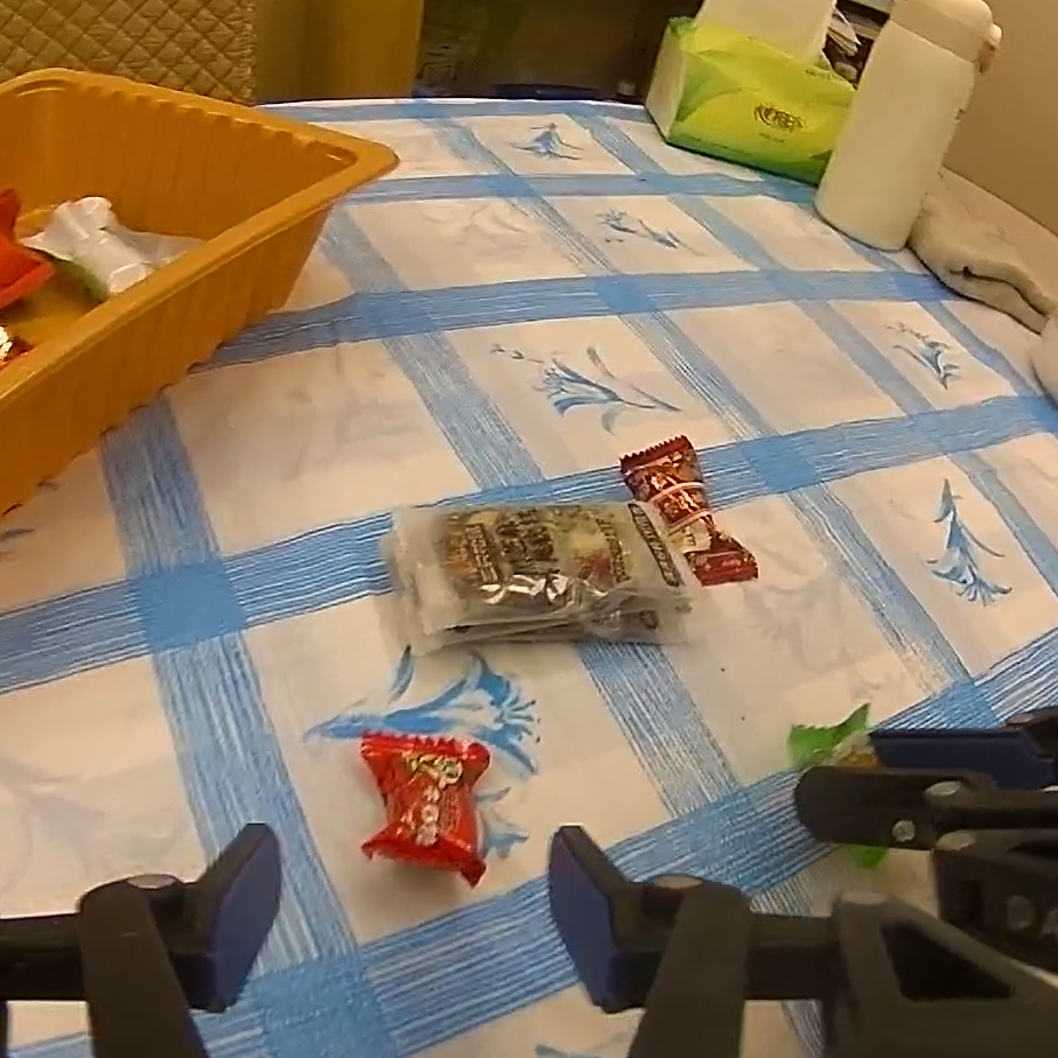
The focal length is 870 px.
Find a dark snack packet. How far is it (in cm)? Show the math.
Location: (535, 575)
Opposite edges: (393, 579), (687, 566)
Apparent size = sqrt((687 - 393)^2 + (579 - 566)^2) = 294 px
Physical size: about 8.4 cm
Distance = focal length * physical size / apparent size = 870 * 8.4 / 294 = 24.9 cm
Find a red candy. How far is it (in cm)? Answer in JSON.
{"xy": [425, 793], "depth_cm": 19.2}
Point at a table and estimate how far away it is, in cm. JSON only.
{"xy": [675, 278], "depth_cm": 38.8}
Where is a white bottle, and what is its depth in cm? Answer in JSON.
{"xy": [897, 114], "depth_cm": 39.8}
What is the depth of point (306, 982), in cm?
18.1
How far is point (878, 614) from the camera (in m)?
0.270
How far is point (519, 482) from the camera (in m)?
0.283
